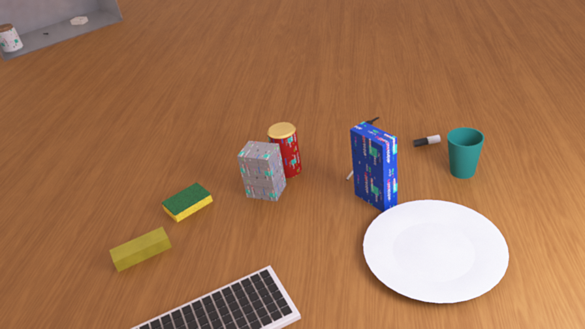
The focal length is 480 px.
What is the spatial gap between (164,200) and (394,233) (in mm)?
515

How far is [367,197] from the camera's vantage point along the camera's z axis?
1027 millimetres

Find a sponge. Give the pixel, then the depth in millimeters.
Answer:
(187, 202), 1082 millimeters

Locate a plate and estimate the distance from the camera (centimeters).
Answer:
(435,251), 89.8 centimeters

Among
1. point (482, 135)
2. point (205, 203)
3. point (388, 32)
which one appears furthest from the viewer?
point (388, 32)

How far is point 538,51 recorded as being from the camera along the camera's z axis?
58.66 inches

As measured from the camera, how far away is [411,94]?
1.383 m

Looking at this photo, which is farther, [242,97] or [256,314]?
[242,97]

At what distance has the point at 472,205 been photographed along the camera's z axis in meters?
0.988

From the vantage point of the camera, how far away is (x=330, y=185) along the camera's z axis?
1.104 metres

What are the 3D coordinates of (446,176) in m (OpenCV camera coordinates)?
(0.344, 0.027, 1.073)

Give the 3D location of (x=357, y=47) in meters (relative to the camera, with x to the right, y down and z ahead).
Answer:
(0.229, -0.410, 1.695)

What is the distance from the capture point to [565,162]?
1.056m

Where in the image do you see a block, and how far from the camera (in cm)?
(140, 249), 97.6 cm

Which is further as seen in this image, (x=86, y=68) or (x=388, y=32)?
(x=86, y=68)

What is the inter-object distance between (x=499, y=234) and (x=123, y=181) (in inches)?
34.79

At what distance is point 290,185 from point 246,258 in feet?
0.773

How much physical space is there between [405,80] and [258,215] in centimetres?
68.4

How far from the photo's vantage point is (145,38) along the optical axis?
2073 mm

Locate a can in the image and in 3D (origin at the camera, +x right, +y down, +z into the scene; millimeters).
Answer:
[286,147], at (-13, -39, 1087)

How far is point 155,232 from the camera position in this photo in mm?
1012
